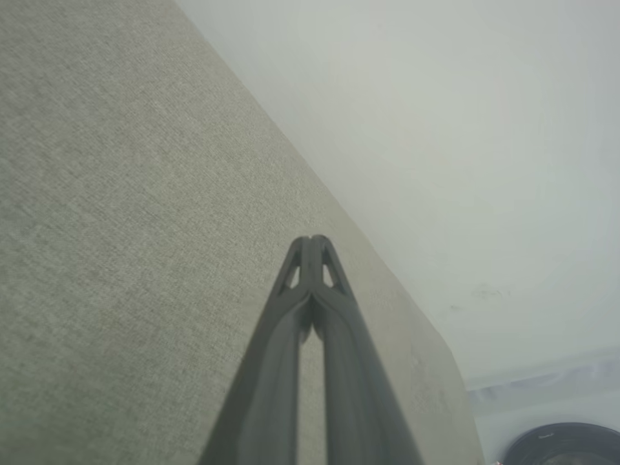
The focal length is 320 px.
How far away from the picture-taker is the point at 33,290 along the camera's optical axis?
0.129m

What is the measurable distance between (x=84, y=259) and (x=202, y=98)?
0.584 feet

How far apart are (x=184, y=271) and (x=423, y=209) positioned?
0.591 m

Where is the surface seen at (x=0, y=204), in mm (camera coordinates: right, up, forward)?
(-127, 12, 131)

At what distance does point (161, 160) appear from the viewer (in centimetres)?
20.5

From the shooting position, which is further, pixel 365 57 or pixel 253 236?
pixel 365 57

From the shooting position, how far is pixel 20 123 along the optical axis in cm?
14.8

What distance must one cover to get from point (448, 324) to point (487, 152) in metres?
0.537

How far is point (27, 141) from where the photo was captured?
5.81 inches

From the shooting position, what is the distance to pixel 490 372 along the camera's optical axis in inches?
40.78

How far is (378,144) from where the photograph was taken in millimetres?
604

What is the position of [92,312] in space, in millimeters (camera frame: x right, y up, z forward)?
(-96, -35, 143)

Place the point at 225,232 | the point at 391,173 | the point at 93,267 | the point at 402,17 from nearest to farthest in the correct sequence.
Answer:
1. the point at 93,267
2. the point at 225,232
3. the point at 402,17
4. the point at 391,173

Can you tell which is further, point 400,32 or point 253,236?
point 400,32

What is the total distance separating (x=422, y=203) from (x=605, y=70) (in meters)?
0.378

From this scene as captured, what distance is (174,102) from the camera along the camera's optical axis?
0.786ft

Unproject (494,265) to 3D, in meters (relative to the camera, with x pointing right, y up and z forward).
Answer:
(0.449, -0.080, 0.749)

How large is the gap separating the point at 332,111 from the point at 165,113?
0.404m

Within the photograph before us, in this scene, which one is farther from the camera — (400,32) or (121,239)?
(400,32)

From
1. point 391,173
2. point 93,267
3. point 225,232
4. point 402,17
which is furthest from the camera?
point 391,173

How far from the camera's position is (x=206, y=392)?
17.1 cm

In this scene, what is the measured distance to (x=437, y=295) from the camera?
2.737ft

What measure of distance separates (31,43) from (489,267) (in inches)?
33.64
